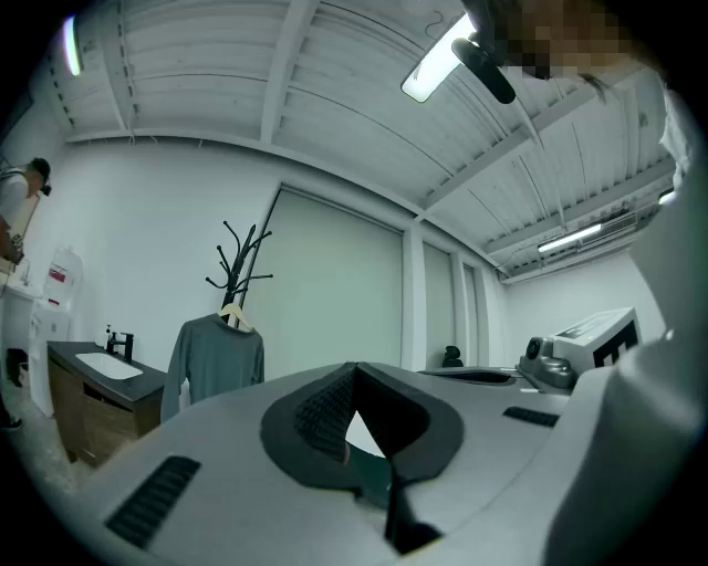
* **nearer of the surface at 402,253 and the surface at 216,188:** The surface at 216,188
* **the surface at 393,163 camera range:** 1.56 metres
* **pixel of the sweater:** 216,359
